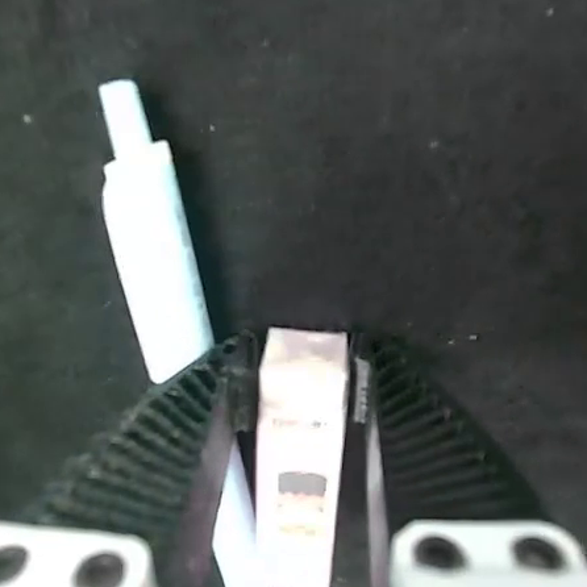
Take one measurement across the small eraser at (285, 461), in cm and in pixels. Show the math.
Real size ≈ 1.8 cm
Edge pixels: (254, 459), (342, 465)
Size in the image = sqrt((342 - 254)^2 + (465 - 459)^2) = 88 px
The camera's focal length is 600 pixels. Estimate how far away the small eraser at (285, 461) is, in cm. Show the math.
Distance from the camera = focal length * real size / size in the image = 600 * 1.8 / 88 = 12.3 cm
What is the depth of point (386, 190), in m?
0.107
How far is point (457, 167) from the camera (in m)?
0.105
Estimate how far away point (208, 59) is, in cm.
9.8
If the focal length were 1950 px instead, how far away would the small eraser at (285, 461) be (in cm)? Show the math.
Distance from the camera = focal length * real size / size in the image = 1950 * 1.8 / 88 = 39.9 cm
